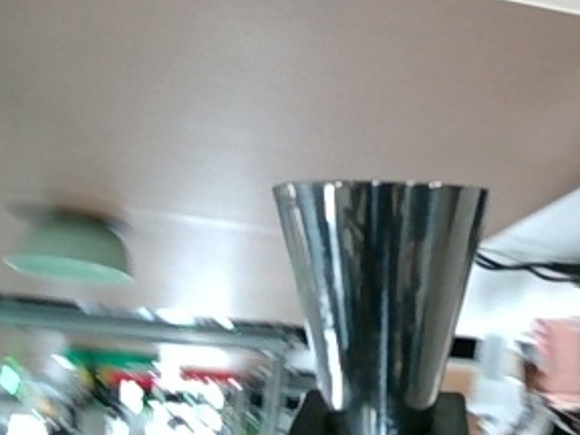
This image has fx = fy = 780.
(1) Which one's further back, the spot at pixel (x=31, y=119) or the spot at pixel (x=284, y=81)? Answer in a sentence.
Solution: In terms of distance to the camera, between the spot at pixel (x=31, y=119) and the spot at pixel (x=284, y=81) the larger belongs to the spot at pixel (x=31, y=119).
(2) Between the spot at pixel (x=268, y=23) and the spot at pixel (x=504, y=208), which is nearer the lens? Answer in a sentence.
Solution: Of the spot at pixel (x=268, y=23) and the spot at pixel (x=504, y=208), the one nearer the lens is the spot at pixel (x=268, y=23).
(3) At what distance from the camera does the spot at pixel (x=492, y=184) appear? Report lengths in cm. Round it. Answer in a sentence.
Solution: The depth at the spot at pixel (x=492, y=184) is 67 centimetres.
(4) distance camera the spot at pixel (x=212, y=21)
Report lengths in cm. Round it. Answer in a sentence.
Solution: The picture puts the spot at pixel (x=212, y=21) at a depth of 45 centimetres.
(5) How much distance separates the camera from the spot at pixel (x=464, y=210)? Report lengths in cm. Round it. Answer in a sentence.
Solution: Measured from the camera, the spot at pixel (x=464, y=210) is 14 centimetres away.
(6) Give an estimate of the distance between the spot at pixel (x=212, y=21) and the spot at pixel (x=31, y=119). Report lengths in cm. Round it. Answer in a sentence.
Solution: Between the spot at pixel (x=212, y=21) and the spot at pixel (x=31, y=119), the distance is 25 centimetres.
